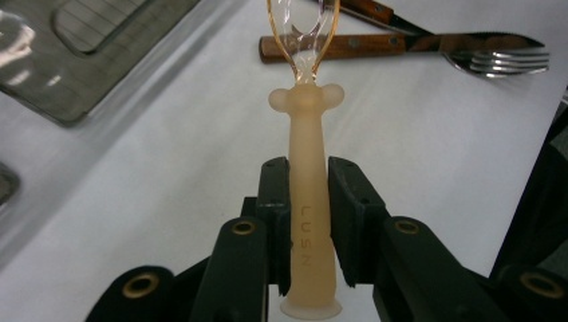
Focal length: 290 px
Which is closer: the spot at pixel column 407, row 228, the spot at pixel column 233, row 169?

the spot at pixel column 407, row 228

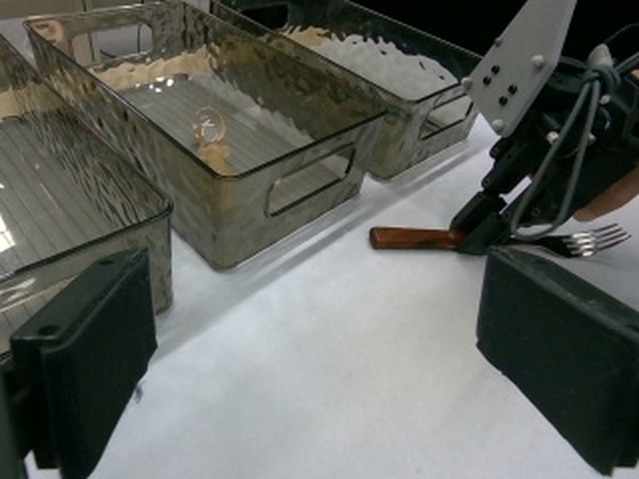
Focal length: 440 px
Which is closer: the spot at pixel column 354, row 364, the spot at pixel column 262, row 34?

the spot at pixel column 354, row 364

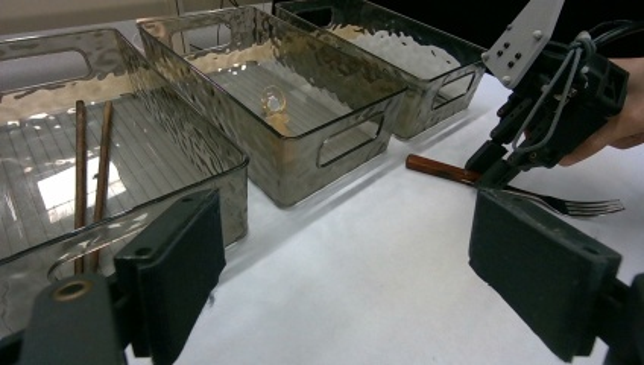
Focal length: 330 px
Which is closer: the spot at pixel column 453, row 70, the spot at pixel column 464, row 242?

the spot at pixel column 464, row 242

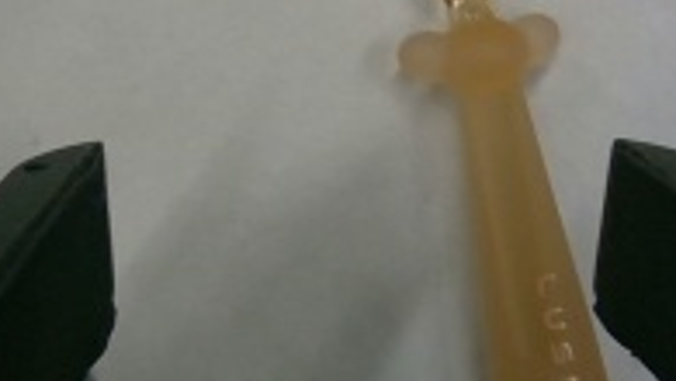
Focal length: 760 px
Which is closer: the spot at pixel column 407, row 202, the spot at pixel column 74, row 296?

the spot at pixel column 74, row 296

